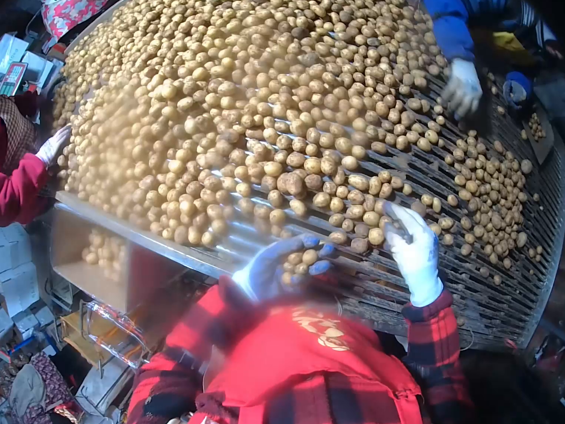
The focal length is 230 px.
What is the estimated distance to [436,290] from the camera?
0.895ft

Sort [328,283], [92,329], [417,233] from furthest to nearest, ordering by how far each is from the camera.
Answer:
[92,329] → [328,283] → [417,233]

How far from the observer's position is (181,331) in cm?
30.4

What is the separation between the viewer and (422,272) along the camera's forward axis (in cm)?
28.1

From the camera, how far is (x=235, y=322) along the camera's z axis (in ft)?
1.062

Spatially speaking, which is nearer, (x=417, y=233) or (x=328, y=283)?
(x=417, y=233)

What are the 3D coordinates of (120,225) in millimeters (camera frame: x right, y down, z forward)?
(-398, 22, 463)

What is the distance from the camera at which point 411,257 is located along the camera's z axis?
0.296m

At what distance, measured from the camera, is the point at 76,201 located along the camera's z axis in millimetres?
483

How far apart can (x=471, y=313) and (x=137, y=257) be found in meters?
1.187

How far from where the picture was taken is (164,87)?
0.391 metres

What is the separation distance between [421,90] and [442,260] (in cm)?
43.2

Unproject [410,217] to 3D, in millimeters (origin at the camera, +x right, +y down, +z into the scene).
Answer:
(195, 3, 309)

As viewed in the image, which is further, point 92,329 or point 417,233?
point 92,329

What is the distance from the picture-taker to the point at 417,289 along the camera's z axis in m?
0.285

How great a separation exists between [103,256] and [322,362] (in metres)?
0.820

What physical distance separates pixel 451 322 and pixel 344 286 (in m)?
0.273

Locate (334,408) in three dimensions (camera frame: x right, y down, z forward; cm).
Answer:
(4.8, 16.6, 13.9)

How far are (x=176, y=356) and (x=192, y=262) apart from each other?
202 millimetres

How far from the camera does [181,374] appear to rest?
232 mm

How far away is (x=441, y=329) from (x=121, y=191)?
0.710 m

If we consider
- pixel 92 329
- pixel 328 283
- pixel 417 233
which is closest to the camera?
pixel 417 233

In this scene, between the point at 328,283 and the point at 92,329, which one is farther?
the point at 92,329
